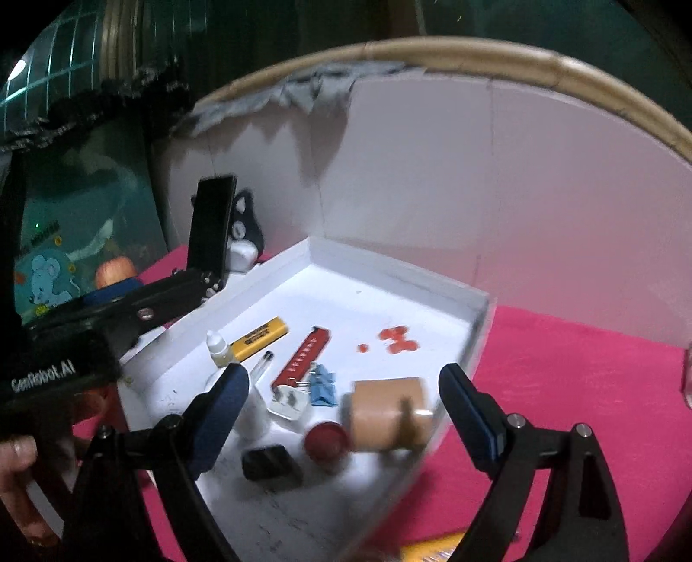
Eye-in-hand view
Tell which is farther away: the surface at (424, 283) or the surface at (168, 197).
the surface at (168, 197)

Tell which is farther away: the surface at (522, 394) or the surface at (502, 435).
the surface at (522, 394)

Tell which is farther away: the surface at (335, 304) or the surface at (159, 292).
the surface at (335, 304)

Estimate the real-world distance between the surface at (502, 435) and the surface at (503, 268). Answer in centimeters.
24.4 centimetres

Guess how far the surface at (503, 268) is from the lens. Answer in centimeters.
25.8 centimetres

